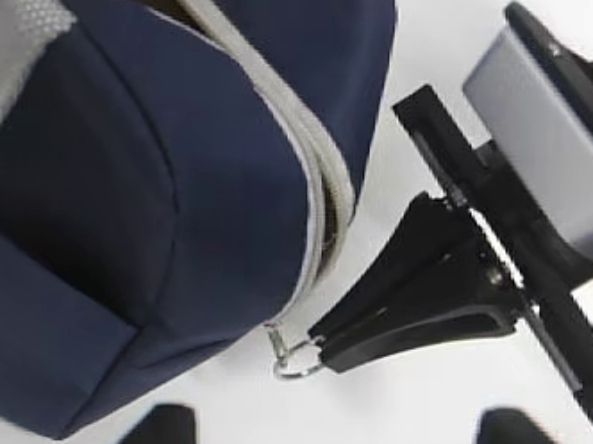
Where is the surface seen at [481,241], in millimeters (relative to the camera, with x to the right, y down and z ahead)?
(54, 6, 253)

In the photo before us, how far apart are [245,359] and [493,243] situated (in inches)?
5.63

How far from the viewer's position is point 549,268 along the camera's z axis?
241 millimetres

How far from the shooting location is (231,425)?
0.35 metres

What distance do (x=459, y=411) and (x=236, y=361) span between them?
4.09 inches

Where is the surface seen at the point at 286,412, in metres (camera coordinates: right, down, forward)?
(-0.004, 0.079, 0.358)

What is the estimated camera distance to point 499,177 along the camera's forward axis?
25.8cm

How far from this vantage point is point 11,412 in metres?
0.29

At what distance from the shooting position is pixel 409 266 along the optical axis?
0.27 meters

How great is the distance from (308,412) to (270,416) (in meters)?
0.02

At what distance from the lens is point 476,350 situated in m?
0.40

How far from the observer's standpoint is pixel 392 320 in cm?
26.6

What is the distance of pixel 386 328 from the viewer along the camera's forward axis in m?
0.27
